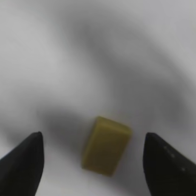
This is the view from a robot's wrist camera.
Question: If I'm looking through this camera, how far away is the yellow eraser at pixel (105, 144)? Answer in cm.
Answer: 12.8 centimetres

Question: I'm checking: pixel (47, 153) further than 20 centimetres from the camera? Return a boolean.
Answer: False

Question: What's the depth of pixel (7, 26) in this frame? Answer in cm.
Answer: 11.5 centimetres

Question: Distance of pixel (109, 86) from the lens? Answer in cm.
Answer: 12.8 centimetres

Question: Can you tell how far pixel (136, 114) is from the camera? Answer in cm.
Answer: 13.4 centimetres

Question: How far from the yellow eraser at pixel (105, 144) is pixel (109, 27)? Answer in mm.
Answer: 69 millimetres

